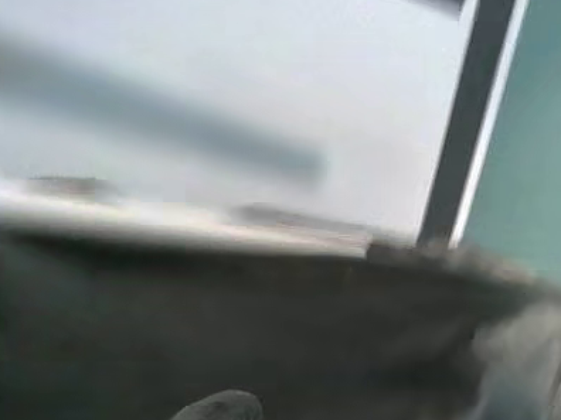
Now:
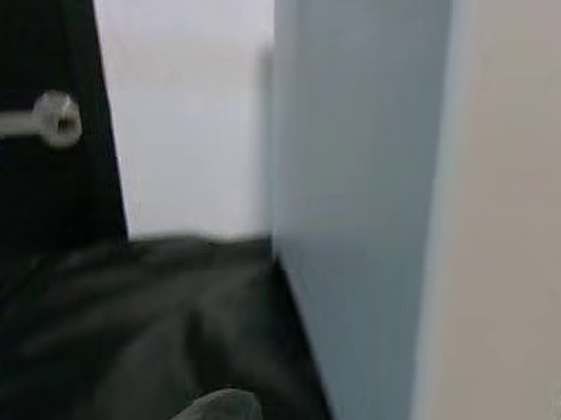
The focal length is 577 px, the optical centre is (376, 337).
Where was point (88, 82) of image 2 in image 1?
out of view
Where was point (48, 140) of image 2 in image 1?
out of view
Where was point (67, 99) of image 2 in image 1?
out of view
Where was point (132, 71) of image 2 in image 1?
out of view
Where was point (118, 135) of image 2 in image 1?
out of view
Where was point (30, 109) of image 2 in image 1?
out of view
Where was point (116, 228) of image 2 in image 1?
out of view
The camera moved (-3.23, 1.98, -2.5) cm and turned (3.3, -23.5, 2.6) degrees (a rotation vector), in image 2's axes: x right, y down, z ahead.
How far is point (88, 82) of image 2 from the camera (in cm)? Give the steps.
Match in image 1: out of view, so can't triangulate
Estimated depth ~ 61.6 cm
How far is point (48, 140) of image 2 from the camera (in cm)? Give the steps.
Match in image 1: out of view, so can't triangulate
Estimated depth ~ 69.3 cm
